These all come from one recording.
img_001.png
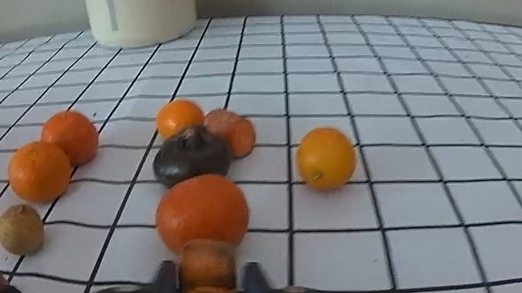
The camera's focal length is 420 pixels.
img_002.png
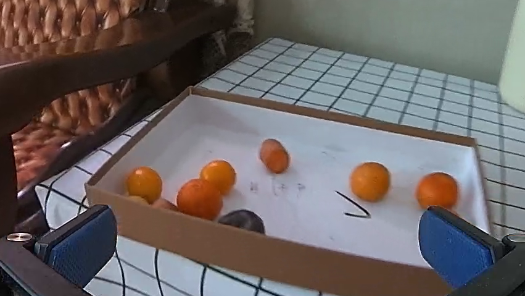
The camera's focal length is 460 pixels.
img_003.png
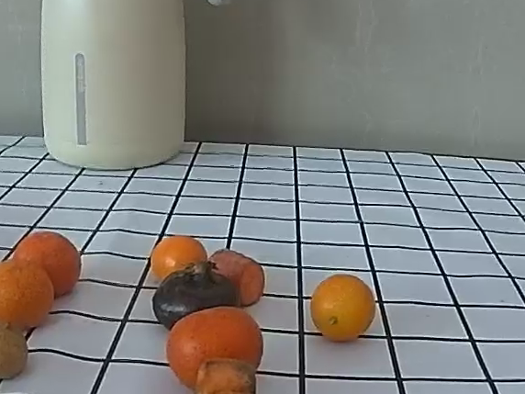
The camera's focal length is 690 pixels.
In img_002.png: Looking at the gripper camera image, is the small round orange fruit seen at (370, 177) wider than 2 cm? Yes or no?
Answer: Yes
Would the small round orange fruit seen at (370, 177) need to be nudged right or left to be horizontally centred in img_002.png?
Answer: Left
